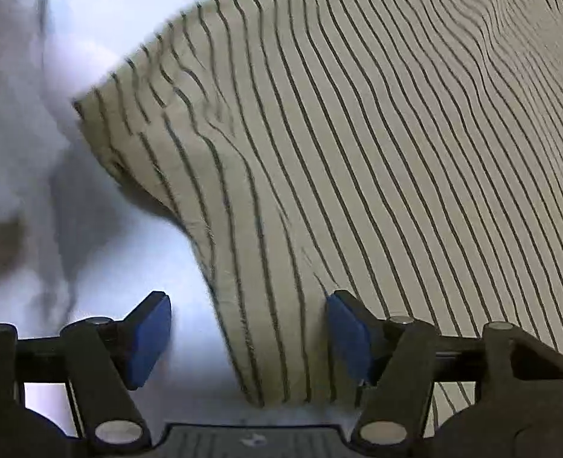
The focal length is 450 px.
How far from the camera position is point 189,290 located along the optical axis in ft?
0.632

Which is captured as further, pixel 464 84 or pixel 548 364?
pixel 464 84

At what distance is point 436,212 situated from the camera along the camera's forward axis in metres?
0.230

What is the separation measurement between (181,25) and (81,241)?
0.420 feet

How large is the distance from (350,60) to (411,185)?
83mm

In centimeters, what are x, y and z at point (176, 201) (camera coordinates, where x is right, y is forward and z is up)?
(-4.6, 19.1, 1.2)

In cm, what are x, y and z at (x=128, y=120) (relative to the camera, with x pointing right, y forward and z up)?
(-7.3, 19.6, 5.0)

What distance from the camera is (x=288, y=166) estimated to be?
216mm

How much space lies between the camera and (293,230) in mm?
204

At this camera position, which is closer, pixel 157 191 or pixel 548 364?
pixel 548 364

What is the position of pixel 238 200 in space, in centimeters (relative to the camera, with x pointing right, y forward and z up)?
(-1.9, 19.6, 1.3)

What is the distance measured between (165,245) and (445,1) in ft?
0.877

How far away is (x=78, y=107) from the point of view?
189 mm

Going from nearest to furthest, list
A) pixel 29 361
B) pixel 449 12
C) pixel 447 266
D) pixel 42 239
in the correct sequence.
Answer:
pixel 29 361 → pixel 42 239 → pixel 447 266 → pixel 449 12

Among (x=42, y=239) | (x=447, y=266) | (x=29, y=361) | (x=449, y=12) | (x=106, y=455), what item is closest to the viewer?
(x=106, y=455)

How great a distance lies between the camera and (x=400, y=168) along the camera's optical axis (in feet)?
0.760

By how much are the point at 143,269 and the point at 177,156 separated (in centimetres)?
5.4

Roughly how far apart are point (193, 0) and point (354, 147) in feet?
0.444

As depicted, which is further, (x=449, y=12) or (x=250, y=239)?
(x=449, y=12)

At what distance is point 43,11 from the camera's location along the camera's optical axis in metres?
0.212

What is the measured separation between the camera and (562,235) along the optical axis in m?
0.251

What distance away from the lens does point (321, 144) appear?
224 millimetres

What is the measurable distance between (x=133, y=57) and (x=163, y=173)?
68mm
